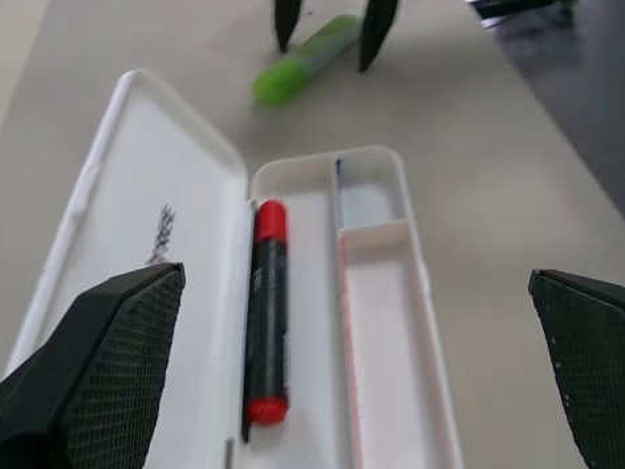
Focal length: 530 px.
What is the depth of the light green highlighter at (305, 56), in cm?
39.8
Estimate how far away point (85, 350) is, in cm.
6.5
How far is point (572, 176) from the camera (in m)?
0.282
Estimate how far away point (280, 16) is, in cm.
37.7
